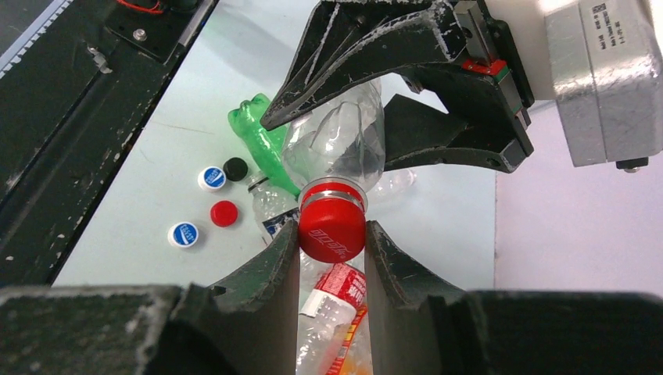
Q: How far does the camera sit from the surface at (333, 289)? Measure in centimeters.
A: The camera is 42cm from the surface at (333, 289).
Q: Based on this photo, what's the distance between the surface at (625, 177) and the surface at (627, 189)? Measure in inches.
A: They're about 1in apart.
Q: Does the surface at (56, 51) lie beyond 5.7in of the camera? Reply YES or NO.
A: YES.
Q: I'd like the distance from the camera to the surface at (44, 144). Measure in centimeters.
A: That's 33cm.
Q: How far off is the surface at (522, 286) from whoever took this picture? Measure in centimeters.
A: 69cm or so.
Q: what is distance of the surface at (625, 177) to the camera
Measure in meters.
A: About 0.62m from the camera.
